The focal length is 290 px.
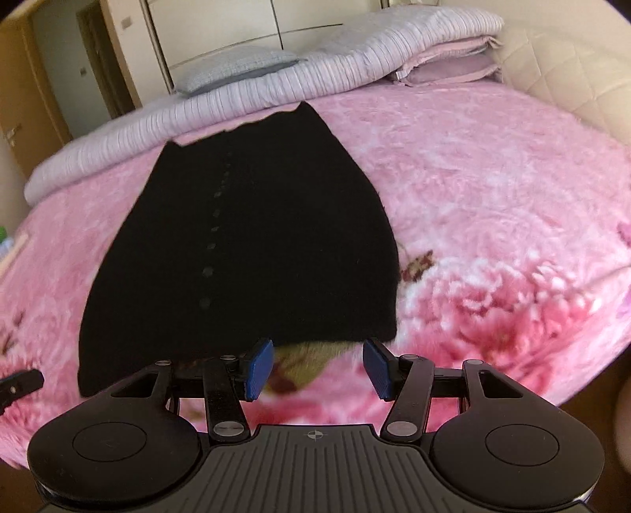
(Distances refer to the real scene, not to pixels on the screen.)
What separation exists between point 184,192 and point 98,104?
322.8 centimetres

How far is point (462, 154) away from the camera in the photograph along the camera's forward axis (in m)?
0.417

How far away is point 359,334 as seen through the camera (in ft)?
0.710

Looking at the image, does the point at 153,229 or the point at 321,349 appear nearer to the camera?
the point at 321,349

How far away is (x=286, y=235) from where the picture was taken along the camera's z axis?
0.998 ft

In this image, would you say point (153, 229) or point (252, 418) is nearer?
point (252, 418)

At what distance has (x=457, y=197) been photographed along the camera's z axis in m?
0.334

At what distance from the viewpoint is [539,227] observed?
0.267 metres

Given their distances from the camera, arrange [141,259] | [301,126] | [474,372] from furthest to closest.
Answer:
[301,126] > [141,259] > [474,372]

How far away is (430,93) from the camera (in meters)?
0.694

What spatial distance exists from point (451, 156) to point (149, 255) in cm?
47.7

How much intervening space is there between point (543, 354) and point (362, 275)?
0.176 m

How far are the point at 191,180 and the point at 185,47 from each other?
6.216 ft

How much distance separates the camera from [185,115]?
72.5 centimetres

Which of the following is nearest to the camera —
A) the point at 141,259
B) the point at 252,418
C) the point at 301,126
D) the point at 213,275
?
the point at 252,418

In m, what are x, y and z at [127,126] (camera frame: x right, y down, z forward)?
(-0.631, -0.483, 0.729)

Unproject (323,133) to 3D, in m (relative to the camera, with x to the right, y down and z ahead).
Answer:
(0.012, -0.269, 0.525)

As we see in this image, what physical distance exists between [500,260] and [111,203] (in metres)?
0.761

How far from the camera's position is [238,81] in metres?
0.737

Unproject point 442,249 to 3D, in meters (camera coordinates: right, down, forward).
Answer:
(0.124, -0.023, 0.273)

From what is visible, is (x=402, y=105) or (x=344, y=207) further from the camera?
(x=402, y=105)

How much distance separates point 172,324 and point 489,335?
10.98 inches

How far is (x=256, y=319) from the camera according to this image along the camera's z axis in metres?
0.238
